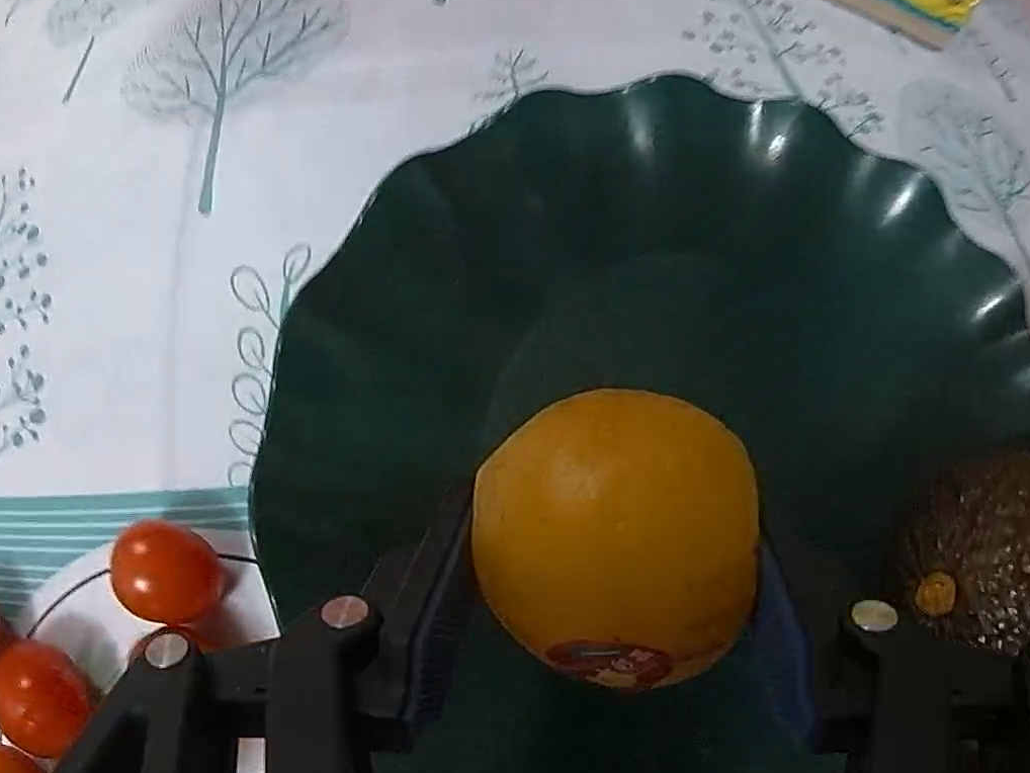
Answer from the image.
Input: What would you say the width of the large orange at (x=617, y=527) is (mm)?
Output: 45 mm
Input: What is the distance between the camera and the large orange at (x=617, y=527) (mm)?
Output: 86 mm
